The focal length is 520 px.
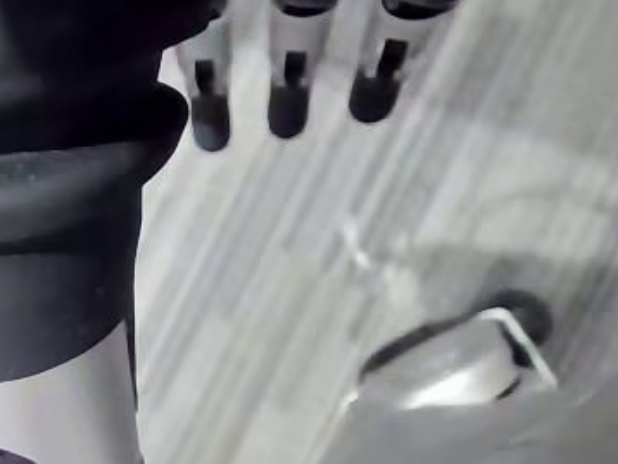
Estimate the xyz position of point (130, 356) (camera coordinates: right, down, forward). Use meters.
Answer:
(-0.028, 0.019, 0.079)

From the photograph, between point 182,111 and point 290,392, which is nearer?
point 182,111

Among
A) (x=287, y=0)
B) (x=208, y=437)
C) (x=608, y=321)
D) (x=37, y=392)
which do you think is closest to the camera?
(x=37, y=392)

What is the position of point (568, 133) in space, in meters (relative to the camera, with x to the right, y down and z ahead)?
(0.238, -0.092, 0.507)

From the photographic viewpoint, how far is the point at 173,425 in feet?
1.939

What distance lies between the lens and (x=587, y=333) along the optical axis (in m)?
0.497

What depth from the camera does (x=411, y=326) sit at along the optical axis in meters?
0.532

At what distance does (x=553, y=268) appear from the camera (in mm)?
505

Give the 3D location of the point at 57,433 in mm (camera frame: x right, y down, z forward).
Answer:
(-34, 27, 69)

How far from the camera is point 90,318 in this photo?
2.59 inches

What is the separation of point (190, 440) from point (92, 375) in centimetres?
56.7

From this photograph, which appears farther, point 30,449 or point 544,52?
point 544,52

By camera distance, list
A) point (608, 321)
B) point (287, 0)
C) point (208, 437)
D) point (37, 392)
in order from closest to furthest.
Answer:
point (37, 392) < point (287, 0) < point (608, 321) < point (208, 437)

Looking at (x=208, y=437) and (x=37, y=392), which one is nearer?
(x=37, y=392)

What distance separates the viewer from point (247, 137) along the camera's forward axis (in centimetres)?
58.5

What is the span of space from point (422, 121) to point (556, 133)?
0.394 ft

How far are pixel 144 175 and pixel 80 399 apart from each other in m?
0.032

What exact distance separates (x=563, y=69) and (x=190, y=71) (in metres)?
0.468

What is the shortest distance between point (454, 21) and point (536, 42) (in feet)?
0.256

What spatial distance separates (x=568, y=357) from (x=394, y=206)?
7.93 inches

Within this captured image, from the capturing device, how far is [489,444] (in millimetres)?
172

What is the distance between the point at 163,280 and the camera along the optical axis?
60.4cm

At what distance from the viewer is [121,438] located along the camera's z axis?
0.079 metres
